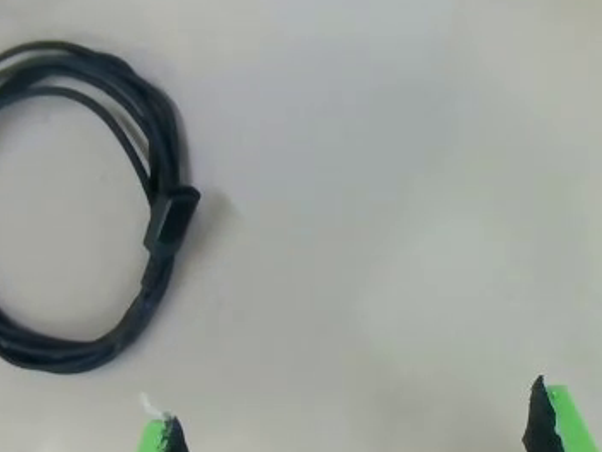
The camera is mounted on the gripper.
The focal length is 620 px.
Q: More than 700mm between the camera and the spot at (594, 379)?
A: No
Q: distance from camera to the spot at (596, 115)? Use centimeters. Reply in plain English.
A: The spot at (596, 115) sits 24.3cm from the camera.
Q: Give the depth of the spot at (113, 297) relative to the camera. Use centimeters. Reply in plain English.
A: The spot at (113, 297) sits 31.0cm from the camera.
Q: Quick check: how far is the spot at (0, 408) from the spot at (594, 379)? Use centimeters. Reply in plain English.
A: The direct distance between the spot at (0, 408) and the spot at (594, 379) works out to 34.3cm.
